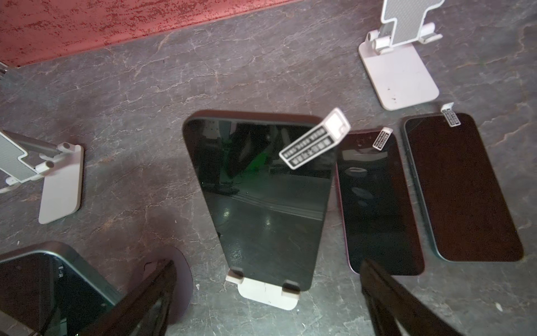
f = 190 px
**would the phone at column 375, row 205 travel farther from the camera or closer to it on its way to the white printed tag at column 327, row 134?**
Closer.

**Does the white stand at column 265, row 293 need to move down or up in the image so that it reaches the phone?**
Up.

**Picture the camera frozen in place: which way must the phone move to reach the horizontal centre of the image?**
Left.

